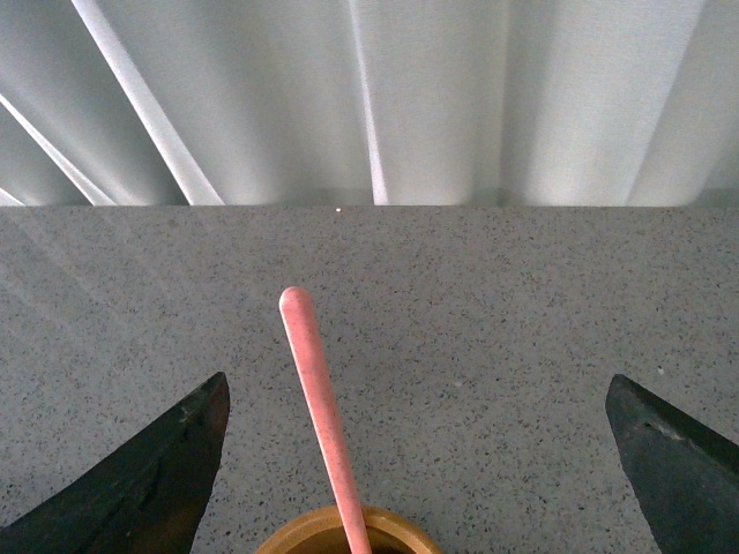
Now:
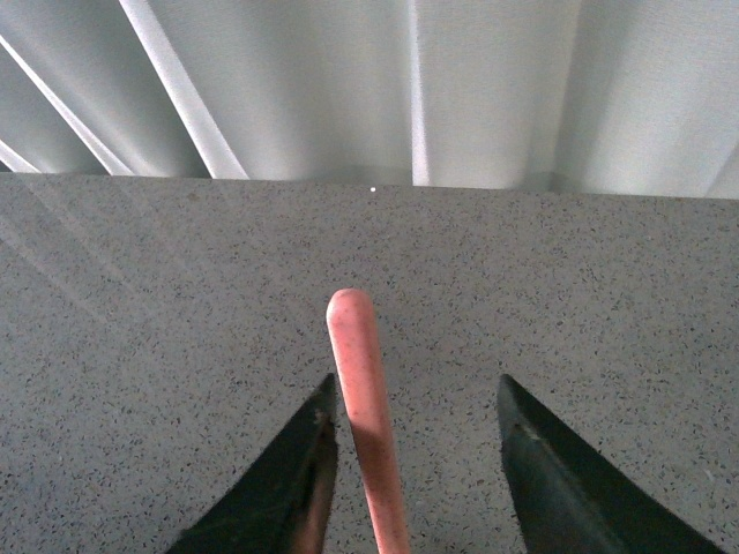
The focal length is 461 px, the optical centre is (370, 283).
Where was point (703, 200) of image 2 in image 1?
[624, 208]
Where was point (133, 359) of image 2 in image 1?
[123, 374]
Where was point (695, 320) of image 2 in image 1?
[617, 312]
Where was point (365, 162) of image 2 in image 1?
[330, 185]
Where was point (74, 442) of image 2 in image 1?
[71, 452]
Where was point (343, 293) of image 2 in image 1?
[293, 288]
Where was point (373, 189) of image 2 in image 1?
[338, 210]
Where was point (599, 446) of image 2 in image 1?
[537, 423]
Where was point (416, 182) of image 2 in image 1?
[376, 202]
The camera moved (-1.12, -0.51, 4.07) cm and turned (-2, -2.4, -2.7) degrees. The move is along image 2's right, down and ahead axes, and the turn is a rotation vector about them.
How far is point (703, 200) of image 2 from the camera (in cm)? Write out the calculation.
In image 1: (624, 208)
Lens distortion: small
Without the rotation = (624, 208) rotated by (2, 2.4, 2.7) degrees = (655, 202)
Parallax in x = 655 - 703 = -48 px
Pixels from centre = 655 - 370 = 285 px
Depth = (focal length * move right - pixels from centre * move ahead) / parallax = (461 * (-1.12) - 285 * 4.07) / (-48) = (-516.32 - 1159.95) / (-48) = -1676.27 / (-48) = 34.9 cm
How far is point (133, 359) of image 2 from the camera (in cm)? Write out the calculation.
In image 1: (123, 374)
Lens distortion: small
Without the rotation = (123, 374) rotated by (2, 2.4, 2.7) degrees = (145, 345)
Parallax in y = 345 - 359 = -14 px
Pixels from centre = 345 - 283 = 62 px
Depth = (focal length * move down - pixels from centre * move ahead) / parallax = (461 * (-0.51) - 62 * 4.07) / (-14) = (-235.11 - 252.34) / (-14) = -487.45 / (-14) = 34.8 cm
